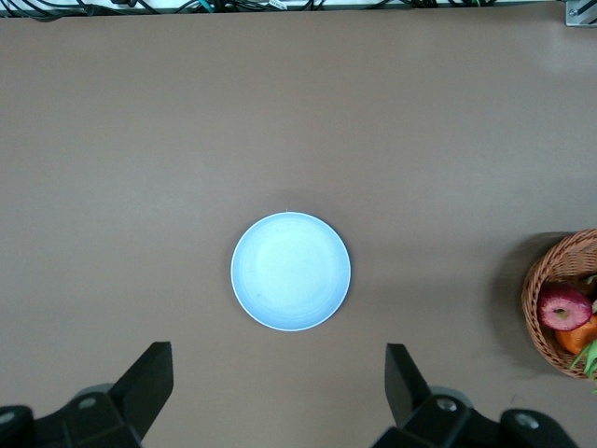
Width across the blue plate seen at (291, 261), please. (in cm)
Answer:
~19.8 centimeters
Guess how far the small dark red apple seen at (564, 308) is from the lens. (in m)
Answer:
~0.537 meters
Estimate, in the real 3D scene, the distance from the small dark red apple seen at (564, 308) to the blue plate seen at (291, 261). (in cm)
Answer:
~42.5 centimeters
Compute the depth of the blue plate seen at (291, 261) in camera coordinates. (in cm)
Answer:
~62.0 centimeters
